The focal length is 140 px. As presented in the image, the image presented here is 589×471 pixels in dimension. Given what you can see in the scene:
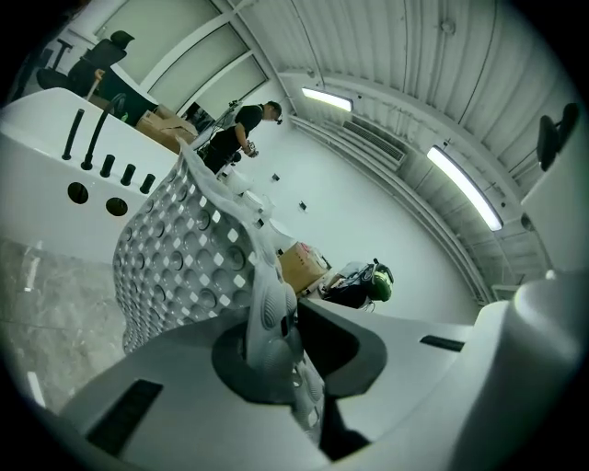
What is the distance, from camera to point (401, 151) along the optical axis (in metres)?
1.590

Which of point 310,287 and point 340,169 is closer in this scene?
point 310,287

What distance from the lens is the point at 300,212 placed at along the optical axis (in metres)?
2.883

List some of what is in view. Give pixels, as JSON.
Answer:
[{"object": "ceiling", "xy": [386, 64]}, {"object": "bathtub", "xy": [37, 166]}, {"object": "bath mat", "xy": [175, 266]}]

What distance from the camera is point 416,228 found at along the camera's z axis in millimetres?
2034

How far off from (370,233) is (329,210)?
35.46 inches

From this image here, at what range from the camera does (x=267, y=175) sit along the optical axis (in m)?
3.381

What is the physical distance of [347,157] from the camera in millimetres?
2674

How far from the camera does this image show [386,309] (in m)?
1.987

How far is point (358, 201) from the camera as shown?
2.509 metres

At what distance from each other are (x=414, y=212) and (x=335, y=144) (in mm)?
2081

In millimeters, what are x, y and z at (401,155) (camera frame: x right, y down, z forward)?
(1614, -1175, 1605)

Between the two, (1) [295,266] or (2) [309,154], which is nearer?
(1) [295,266]

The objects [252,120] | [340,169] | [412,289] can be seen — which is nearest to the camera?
[252,120]

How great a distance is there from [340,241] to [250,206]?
6.042 ft

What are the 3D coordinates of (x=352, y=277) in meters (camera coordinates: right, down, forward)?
(0.617, 0.459, 1.375)

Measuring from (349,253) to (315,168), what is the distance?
1990 millimetres

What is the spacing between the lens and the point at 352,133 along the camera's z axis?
209.8 cm
